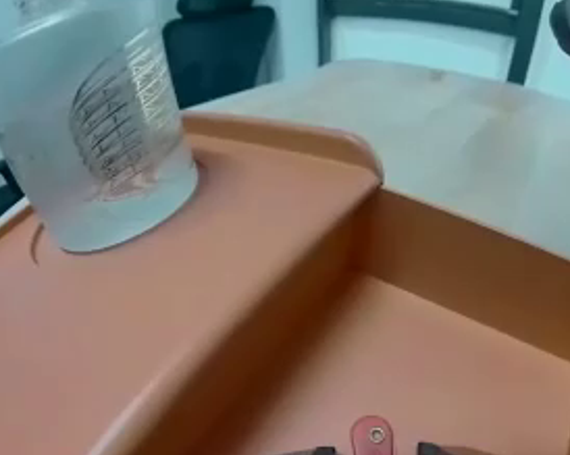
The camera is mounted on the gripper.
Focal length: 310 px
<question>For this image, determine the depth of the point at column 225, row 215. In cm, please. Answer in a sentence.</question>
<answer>Seen from the camera, the point at column 225, row 215 lies at a depth of 11.9 cm.</answer>
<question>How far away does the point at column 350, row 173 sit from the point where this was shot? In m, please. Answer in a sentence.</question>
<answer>Seen from the camera, the point at column 350, row 173 lies at a depth of 0.131 m.</answer>
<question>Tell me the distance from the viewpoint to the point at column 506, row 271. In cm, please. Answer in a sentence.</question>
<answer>In camera coordinates, the point at column 506, row 271 has a depth of 10.5 cm.</answer>
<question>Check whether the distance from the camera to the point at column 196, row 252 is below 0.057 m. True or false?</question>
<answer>false</answer>
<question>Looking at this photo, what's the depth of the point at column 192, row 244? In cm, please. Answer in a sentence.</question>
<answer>The point at column 192, row 244 sits 10.8 cm from the camera.</answer>
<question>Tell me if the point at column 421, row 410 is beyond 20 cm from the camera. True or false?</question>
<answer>false</answer>
